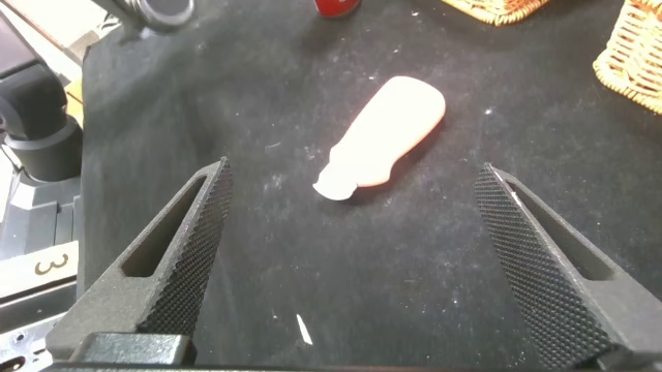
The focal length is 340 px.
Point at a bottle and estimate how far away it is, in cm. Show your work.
Location: (403, 113)
Edges: (328, 197), (427, 84)
Size in the image = sqrt((427 - 328)^2 + (197 - 84)^2) = 150 px
Real size: about 11.8 cm
Distance = focal length * real size / size in the image = 340 * 11.8 / 150 = 26.7 cm
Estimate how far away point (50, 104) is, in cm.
43.2
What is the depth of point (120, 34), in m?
0.62
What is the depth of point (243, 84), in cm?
39.7
